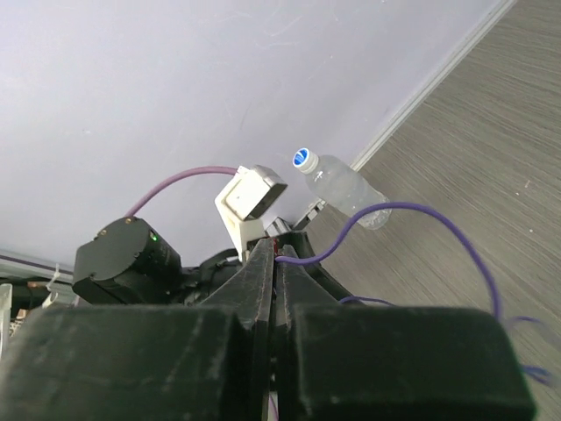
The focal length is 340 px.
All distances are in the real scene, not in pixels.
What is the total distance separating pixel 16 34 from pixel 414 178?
0.594 metres

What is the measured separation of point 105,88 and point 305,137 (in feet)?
1.144

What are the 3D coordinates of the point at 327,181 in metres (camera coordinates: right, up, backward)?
(0.065, 0.040, -0.489)

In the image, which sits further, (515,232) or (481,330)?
(515,232)

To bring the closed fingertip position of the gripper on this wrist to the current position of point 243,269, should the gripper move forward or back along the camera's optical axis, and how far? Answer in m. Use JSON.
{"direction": "back", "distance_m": 0.040}

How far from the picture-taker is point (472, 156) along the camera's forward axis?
0.526 metres

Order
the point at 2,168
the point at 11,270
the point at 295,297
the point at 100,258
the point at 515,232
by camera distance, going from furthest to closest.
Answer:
the point at 11,270, the point at 2,168, the point at 515,232, the point at 100,258, the point at 295,297

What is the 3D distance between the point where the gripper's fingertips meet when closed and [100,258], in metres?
0.164

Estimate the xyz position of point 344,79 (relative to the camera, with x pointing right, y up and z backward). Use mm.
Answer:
(114, 237, -621)

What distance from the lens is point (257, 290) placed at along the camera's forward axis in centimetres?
9.1

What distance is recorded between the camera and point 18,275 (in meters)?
0.599

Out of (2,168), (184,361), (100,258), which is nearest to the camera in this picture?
(184,361)

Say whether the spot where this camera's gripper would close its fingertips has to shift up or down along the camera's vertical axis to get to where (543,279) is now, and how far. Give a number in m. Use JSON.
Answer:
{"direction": "down", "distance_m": 0.066}

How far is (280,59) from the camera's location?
1.820 feet

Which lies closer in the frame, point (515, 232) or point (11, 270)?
point (515, 232)

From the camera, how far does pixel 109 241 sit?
0.256m

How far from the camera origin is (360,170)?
0.663m

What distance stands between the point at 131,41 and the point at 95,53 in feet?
0.166

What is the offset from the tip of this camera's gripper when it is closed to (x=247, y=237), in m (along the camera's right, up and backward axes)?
(-0.024, -0.003, -0.122)

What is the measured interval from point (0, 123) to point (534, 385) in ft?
2.443

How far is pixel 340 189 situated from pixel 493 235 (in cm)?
21.8

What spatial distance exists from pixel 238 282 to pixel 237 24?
502 millimetres

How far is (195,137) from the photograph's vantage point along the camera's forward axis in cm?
58.2

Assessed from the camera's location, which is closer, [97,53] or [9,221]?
[97,53]

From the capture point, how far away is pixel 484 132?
1.732 feet

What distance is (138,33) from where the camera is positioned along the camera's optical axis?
1.516 feet

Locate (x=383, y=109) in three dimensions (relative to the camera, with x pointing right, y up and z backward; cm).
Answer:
(20.6, 20.5, -69.5)
